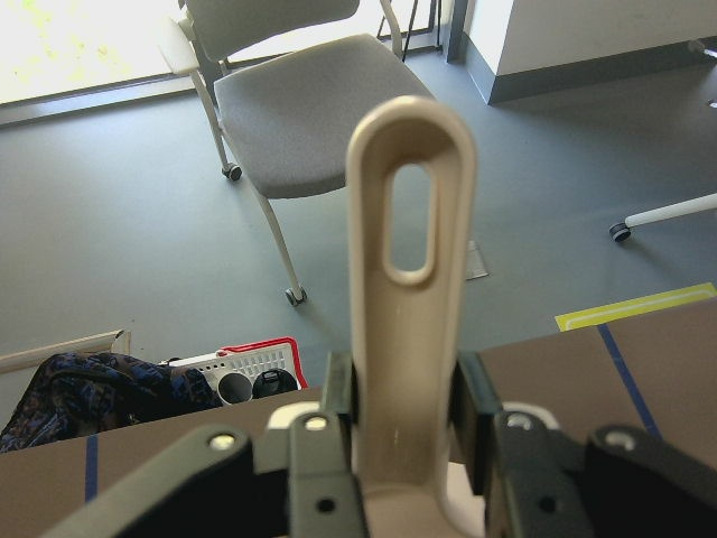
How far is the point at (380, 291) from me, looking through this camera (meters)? Its depth is about 0.138 meters.
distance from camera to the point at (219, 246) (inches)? 56.5 inches from the camera.
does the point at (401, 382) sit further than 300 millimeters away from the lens no
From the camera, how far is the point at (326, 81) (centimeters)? I'd estimate 115.7 centimeters.
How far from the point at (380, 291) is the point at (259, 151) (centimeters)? I'd say 95.9 centimeters.
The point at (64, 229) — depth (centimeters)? Approximately 148.0 centimeters.
